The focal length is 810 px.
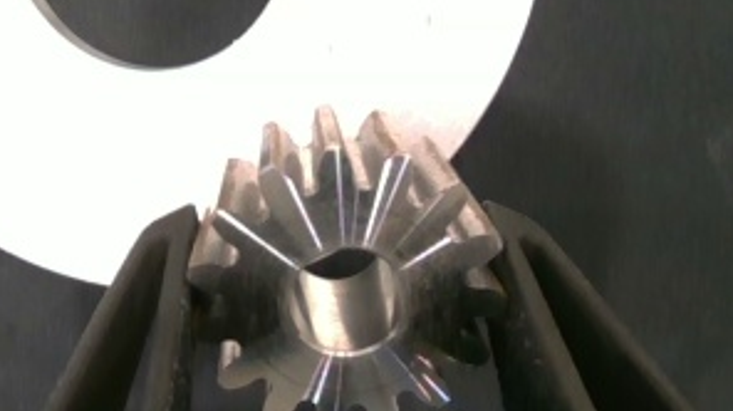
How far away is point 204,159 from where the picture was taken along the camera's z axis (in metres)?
0.150

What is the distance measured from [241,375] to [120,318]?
0.025 meters

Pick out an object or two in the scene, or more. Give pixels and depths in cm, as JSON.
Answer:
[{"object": "silvery gear", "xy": [342, 298], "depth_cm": 11.0}]

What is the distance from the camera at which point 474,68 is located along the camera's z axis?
0.486ft

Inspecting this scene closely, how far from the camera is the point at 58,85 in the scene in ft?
0.478

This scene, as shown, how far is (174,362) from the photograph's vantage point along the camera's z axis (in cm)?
8.7

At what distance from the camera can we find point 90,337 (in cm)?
8.8

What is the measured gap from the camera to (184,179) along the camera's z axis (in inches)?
5.93

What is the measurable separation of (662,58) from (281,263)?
8.8 centimetres

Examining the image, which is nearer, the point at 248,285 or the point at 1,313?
the point at 248,285

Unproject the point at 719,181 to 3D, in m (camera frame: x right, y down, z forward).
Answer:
(0.065, -0.004, 0.161)

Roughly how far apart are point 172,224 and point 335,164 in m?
0.028

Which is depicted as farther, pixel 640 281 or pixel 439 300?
pixel 640 281

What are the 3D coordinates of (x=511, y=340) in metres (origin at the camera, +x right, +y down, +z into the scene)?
(0.018, 0.017, 0.103)

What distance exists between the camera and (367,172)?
10.7cm

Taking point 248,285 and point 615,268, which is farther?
point 615,268

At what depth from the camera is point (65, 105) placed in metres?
0.147
